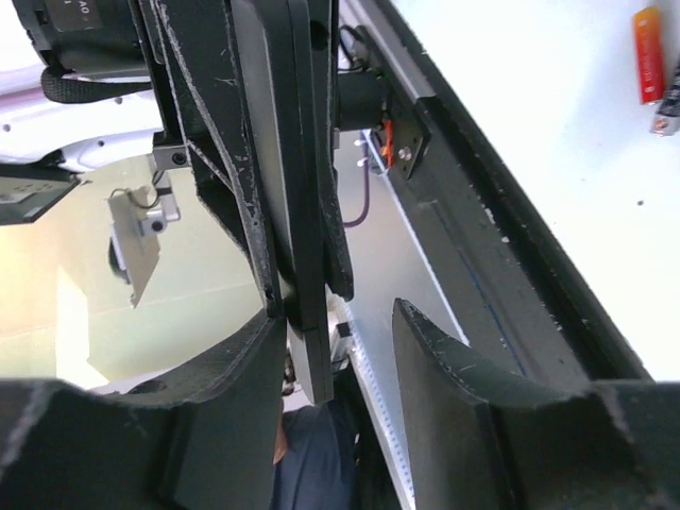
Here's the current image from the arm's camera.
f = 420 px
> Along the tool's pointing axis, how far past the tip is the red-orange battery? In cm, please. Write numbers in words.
twelve centimetres
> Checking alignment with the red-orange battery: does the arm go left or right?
right
